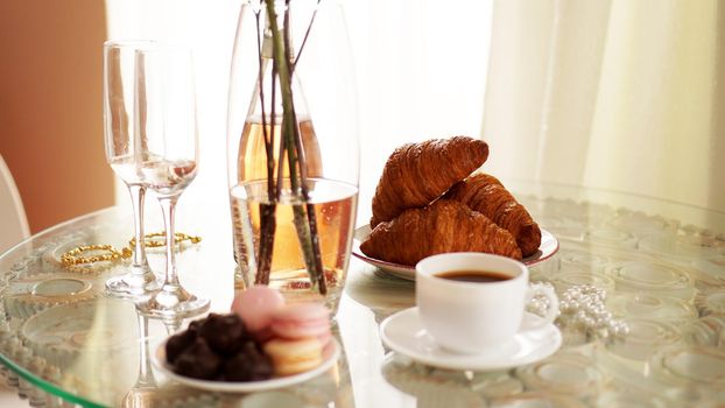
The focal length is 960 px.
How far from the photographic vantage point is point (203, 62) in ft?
7.11

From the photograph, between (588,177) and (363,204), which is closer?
(363,204)

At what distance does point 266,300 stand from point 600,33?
1.20m

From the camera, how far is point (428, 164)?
115cm

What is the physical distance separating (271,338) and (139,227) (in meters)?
0.36

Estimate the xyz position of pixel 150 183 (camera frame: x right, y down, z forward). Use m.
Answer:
(-0.23, -0.02, 1.04)

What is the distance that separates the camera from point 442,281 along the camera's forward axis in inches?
33.0

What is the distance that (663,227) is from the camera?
1.34 m

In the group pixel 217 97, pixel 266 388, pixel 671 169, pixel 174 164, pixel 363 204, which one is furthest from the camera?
pixel 217 97

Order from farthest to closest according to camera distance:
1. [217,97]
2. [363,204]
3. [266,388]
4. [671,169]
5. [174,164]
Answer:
[217,97] → [671,169] → [363,204] → [174,164] → [266,388]

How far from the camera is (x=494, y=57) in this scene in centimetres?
197

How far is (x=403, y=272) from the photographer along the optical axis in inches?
42.4

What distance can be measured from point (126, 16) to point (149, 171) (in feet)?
4.15

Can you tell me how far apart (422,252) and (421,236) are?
0.06ft

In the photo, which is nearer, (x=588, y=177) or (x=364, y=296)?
(x=364, y=296)

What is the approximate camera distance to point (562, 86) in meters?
1.90

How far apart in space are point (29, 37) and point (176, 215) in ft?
3.32

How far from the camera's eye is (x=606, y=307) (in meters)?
1.02

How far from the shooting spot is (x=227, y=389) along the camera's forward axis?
30.1 inches

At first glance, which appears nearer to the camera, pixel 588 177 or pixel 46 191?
pixel 588 177

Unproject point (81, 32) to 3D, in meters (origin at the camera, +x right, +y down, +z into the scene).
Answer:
(-0.65, -0.39, 2.20)

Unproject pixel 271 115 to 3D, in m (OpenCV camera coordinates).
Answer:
(-0.09, -0.09, 0.94)

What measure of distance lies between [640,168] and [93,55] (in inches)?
49.0
